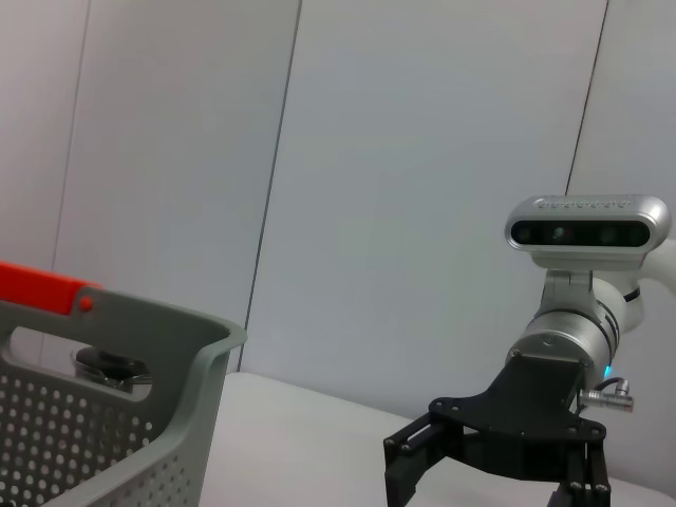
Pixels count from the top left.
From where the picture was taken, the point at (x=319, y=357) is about 89.1 centimetres away.
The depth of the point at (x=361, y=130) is 84.6 centimetres.
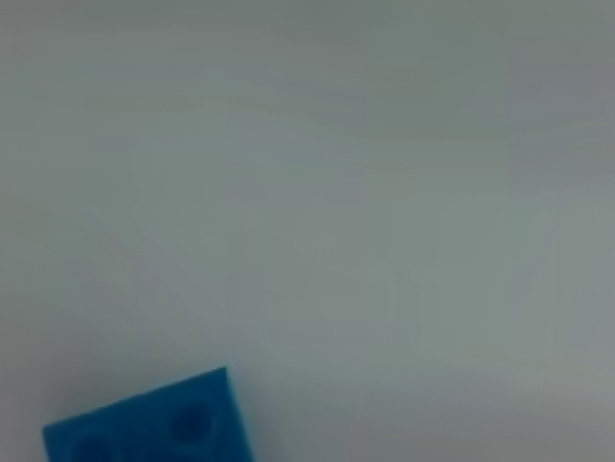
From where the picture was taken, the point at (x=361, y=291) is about 23.1 centimetres away.
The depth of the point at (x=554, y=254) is 23.1 centimetres.
